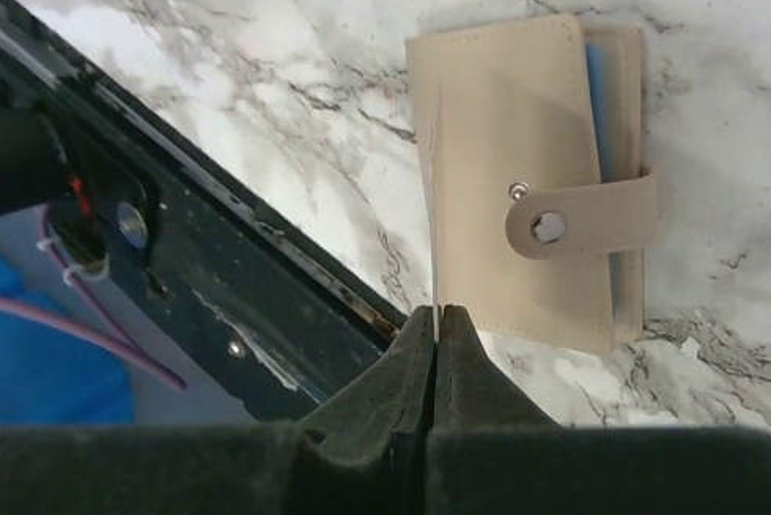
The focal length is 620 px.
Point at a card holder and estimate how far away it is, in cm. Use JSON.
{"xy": [529, 226], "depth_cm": 17.3}
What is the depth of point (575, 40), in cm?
16.3
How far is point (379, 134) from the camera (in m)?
0.249
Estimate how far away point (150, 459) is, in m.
0.033
